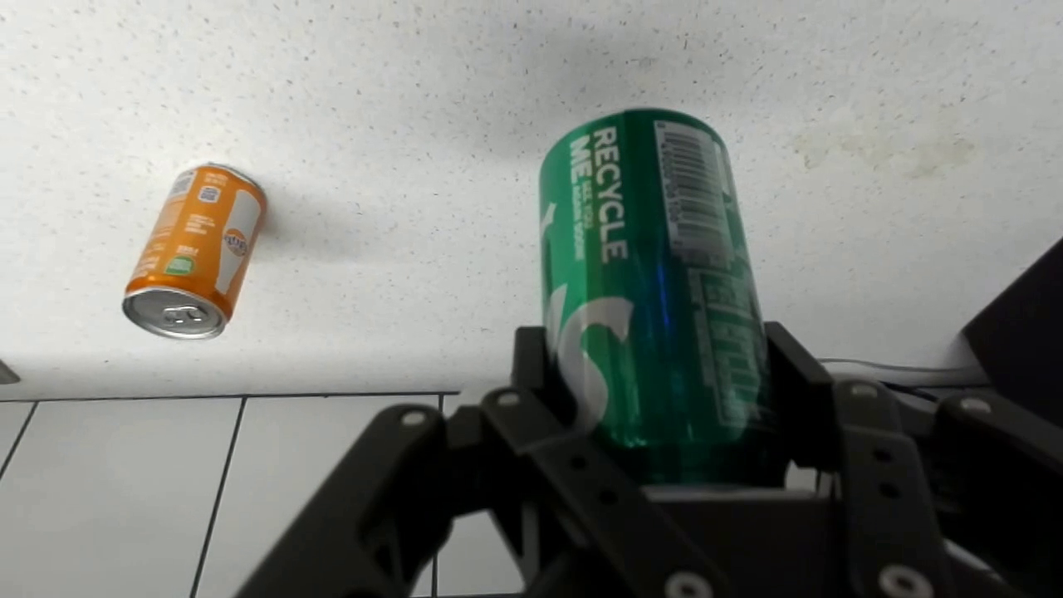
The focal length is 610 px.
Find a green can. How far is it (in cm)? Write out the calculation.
Pixel: (651, 310)
Opposite edges: (545, 323), (754, 289)
Size in the image = sqrt((754 - 545)^2 + (323 - 289)^2) = 212 px
True size ≈ 5.2 cm
Distance = focal length * true size / size in the image = 610 * 5.2 / 212 = 15.0 cm
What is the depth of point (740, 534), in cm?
8.8
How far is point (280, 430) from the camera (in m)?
0.61
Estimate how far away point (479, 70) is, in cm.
35.7
